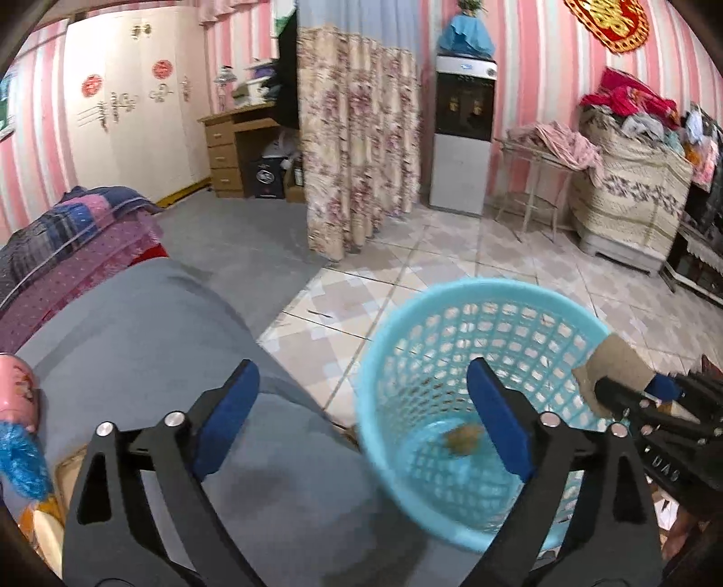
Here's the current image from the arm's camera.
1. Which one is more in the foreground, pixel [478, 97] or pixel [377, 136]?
pixel [377, 136]
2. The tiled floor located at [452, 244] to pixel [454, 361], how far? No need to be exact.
1146 millimetres
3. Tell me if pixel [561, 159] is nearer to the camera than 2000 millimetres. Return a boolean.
true
